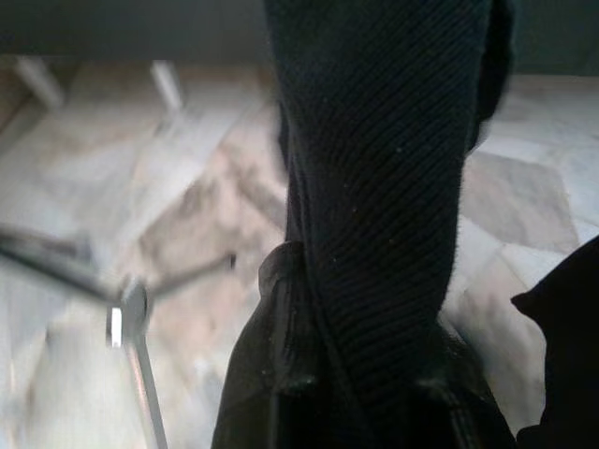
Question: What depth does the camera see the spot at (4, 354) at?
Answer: It's 76 cm away.

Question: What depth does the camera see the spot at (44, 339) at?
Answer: It's 77 cm away.

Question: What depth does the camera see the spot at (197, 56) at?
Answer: It's 89 cm away.

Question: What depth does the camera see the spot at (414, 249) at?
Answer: It's 6 cm away.

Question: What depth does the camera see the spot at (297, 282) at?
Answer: It's 7 cm away.

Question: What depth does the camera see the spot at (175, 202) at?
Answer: It's 95 cm away.

